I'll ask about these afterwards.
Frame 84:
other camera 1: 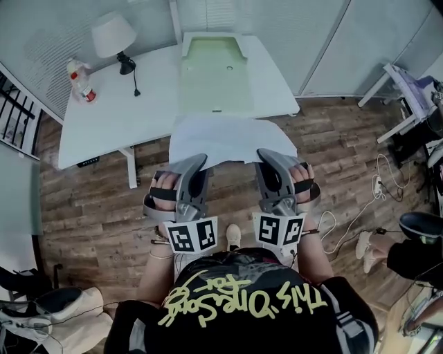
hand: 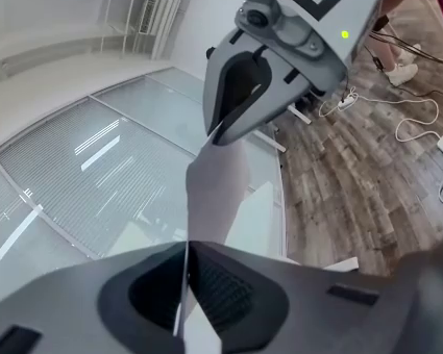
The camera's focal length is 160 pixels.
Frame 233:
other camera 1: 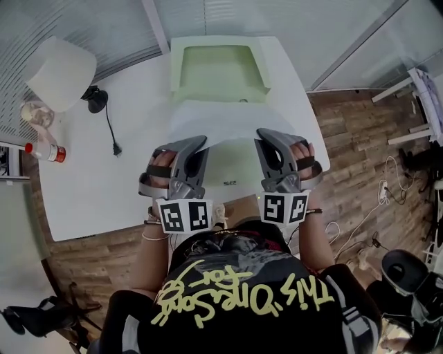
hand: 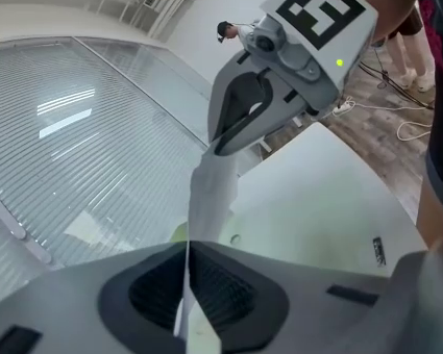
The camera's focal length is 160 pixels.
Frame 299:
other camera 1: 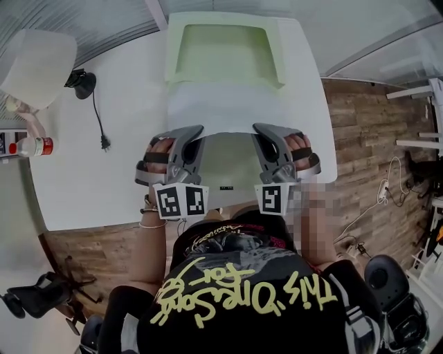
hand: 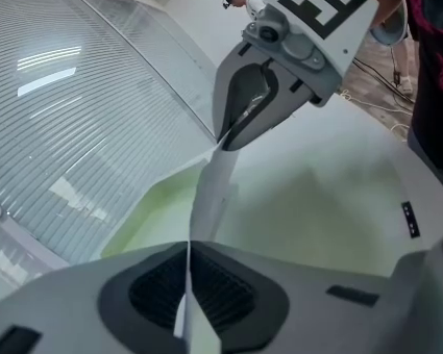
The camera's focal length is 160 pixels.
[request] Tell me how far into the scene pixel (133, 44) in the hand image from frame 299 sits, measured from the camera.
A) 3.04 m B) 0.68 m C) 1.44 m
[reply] B) 0.68 m
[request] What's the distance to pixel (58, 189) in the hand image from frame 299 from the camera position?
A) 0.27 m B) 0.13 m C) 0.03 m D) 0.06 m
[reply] A) 0.27 m
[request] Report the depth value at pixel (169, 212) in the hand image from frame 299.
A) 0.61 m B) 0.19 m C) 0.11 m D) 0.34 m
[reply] D) 0.34 m
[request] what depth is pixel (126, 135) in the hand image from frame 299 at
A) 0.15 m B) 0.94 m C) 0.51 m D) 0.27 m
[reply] C) 0.51 m
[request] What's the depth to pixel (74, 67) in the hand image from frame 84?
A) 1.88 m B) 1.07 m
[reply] B) 1.07 m
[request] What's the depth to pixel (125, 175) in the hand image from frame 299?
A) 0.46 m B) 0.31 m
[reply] A) 0.46 m
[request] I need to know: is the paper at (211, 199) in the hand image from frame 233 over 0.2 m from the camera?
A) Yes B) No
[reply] B) No
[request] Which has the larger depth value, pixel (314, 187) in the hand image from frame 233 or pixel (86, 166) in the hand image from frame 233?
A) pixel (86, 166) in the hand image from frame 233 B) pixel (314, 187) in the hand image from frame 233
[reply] A) pixel (86, 166) in the hand image from frame 233
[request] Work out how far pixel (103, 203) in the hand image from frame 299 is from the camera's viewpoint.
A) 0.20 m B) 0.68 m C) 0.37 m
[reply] C) 0.37 m
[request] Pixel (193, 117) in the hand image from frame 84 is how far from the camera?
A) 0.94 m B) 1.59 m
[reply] B) 1.59 m
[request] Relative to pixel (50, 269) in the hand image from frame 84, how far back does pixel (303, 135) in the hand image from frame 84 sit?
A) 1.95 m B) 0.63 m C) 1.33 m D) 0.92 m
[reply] C) 1.33 m
